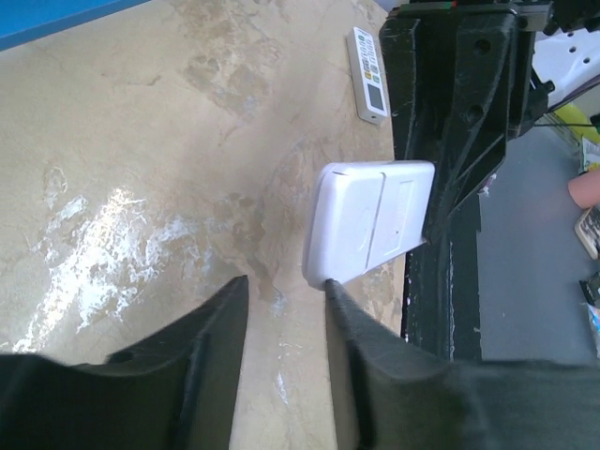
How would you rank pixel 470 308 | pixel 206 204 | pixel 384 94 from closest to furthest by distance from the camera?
1. pixel 206 204
2. pixel 470 308
3. pixel 384 94

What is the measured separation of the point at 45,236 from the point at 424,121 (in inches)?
10.11

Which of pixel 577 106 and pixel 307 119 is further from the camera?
pixel 577 106

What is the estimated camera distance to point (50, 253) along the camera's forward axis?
0.24 metres

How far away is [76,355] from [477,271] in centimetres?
43.6

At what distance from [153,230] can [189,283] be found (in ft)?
0.16

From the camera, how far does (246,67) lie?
395 millimetres

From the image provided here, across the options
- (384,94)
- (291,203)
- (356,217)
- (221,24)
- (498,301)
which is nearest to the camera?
(356,217)

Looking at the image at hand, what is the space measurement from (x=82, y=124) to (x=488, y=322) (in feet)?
1.53

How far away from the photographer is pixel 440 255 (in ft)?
1.45

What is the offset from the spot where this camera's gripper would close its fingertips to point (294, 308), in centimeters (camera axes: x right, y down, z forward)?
(-0.2, 4.6, 16.9)

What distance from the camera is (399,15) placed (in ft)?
0.63

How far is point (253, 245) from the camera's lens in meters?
0.32

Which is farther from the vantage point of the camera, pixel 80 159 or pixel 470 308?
pixel 470 308

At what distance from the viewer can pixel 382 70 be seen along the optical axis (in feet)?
1.77

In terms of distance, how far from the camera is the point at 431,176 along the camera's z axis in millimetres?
208

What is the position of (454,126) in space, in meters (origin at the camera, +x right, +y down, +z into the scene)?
(0.081, -0.055, 0.198)

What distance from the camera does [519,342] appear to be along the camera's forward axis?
457 mm

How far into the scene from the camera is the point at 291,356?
29.9 centimetres

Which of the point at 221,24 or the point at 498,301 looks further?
the point at 498,301

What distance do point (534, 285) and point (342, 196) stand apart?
510mm

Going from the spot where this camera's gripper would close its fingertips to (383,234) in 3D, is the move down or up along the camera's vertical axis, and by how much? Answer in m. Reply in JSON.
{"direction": "up", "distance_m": 0.021}

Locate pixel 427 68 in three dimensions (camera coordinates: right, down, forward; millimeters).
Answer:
(71, -93, 212)

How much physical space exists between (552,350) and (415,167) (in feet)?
1.48

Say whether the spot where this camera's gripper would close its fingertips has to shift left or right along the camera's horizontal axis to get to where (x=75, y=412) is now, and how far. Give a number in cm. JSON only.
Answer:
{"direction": "left", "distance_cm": 1.7}

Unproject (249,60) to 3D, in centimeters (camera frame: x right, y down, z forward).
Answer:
(-6.2, -18.5, 40.2)

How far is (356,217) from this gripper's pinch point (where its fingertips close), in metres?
0.04
